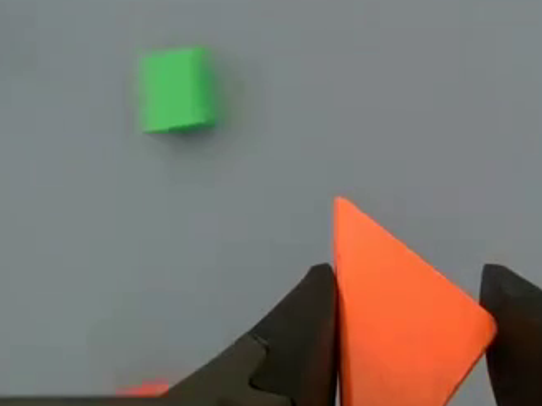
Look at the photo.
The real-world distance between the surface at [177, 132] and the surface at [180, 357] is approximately 12 cm.
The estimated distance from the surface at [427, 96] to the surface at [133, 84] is 16 cm.
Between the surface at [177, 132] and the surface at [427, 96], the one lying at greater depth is the surface at [177, 132].
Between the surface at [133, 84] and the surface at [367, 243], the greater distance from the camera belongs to the surface at [133, 84].
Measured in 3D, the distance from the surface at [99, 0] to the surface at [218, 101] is 9 cm.
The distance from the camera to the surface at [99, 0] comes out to 30 cm.
